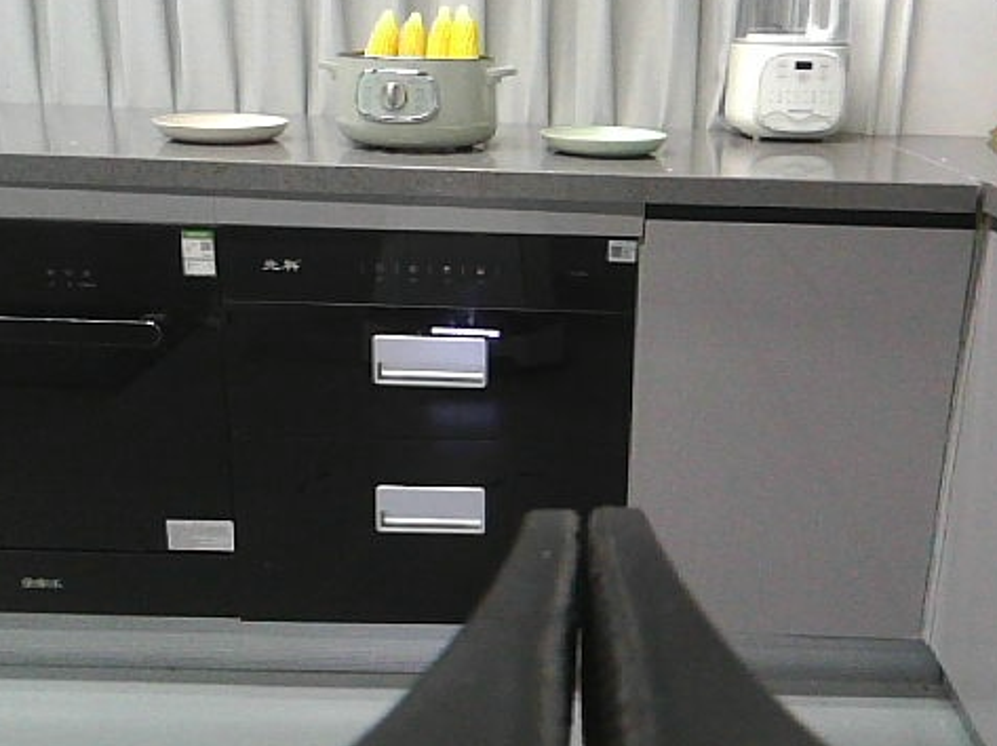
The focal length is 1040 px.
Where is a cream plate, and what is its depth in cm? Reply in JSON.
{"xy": [222, 129], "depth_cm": 153.9}
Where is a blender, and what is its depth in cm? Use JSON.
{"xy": [789, 32], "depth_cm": 186.1}
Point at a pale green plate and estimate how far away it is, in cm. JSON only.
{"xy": [605, 142], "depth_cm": 154.7}
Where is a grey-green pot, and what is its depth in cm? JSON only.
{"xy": [414, 102], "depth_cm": 150.1}
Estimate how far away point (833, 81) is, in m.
1.812
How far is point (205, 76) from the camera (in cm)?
200.9
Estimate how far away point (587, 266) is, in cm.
147.4
